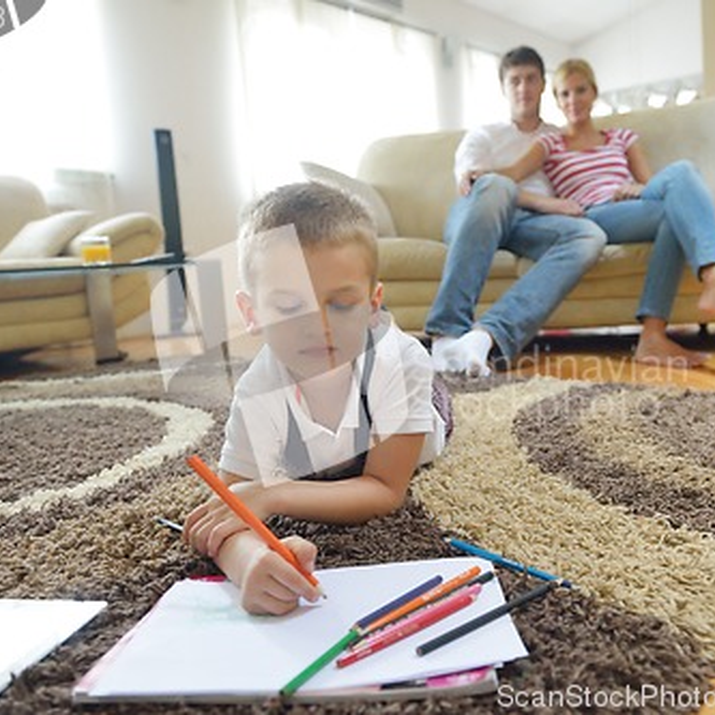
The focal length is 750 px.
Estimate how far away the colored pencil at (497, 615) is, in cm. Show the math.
Opposite edges: (416, 652), (559, 582)
True span across the line of sight ≈ 11.6 cm
Apparent span = sqrt((559 - 416)^2 + (652 - 582)^2) = 159 px
Depth = focal length * true span / apparent span = 750 * 11.6 / 159 = 54.7 cm
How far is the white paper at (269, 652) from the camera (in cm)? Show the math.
Opposite edges: (73, 688), (527, 649)
True span across the line of sight ≈ 32.8 cm
Apparent span = sqrt((527 - 73)^2 + (688 - 649)^2) = 456 px
Depth = focal length * true span / apparent span = 750 * 32.8 / 456 = 53.9 cm
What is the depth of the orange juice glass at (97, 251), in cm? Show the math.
Opposite edges: (79, 249), (112, 249)
True span across the line of sight ≈ 9.0 cm
Apparent span = 112 - 79 = 33 px
Depth = focal length * true span / apparent span = 750 * 9.0 / 33 = 204.5 cm
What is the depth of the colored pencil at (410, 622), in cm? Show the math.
Opposite edges: (336, 663), (482, 590)
True span across the line of sight ≈ 11.8 cm
Apparent span = sqrt((482 - 336)^2 + (663 - 590)^2) = 163 px
Depth = focal length * true span / apparent span = 750 * 11.8 / 163 = 54.3 cm
